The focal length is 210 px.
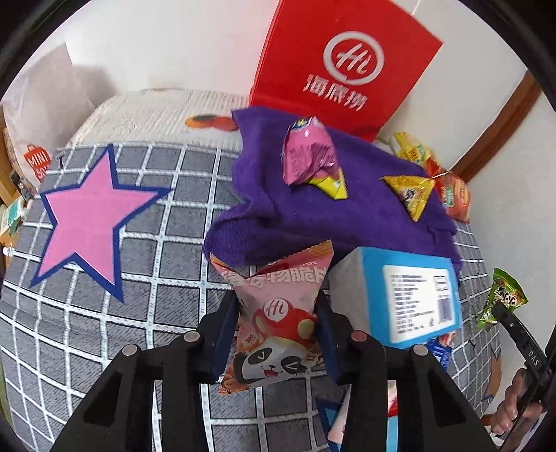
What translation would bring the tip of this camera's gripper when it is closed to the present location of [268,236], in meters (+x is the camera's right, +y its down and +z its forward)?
(-0.004, -0.039, 0.034)

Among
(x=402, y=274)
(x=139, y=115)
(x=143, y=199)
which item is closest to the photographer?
(x=402, y=274)

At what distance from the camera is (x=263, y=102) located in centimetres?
26.4

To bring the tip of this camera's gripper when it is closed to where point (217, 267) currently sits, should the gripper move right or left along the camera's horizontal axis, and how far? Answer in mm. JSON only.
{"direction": "left", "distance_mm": 34}

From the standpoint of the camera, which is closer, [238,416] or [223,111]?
[238,416]

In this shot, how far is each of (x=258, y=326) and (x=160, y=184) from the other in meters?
0.177

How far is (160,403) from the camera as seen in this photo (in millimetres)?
110

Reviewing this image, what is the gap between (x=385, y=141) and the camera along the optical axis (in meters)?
0.422

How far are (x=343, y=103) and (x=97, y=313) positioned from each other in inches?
15.25

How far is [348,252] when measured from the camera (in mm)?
183

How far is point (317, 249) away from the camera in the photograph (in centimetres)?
12.8

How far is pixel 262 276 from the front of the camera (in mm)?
119

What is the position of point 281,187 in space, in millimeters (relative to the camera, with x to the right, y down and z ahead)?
(9, -61, 234)

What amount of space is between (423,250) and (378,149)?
180 mm

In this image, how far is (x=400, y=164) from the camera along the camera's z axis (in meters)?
0.322

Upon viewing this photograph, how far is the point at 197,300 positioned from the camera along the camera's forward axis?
159 mm

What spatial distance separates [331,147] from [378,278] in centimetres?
14.7

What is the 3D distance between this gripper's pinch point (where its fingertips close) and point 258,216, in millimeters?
65

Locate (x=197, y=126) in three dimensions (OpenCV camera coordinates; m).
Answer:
(-0.109, -0.164, 0.258)

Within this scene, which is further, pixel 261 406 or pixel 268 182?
pixel 268 182

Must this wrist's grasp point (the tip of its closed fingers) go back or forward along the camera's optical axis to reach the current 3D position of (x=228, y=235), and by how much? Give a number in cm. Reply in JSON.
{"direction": "forward", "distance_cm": 3.2}

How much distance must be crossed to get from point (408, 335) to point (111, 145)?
378 mm

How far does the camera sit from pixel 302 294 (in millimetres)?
108

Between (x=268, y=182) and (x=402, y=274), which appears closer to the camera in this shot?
(x=402, y=274)

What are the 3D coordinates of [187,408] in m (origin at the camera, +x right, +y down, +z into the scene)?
(-0.024, 0.046, 0.042)

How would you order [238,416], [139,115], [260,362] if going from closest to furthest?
[260,362], [238,416], [139,115]

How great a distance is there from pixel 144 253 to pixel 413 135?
61.4cm
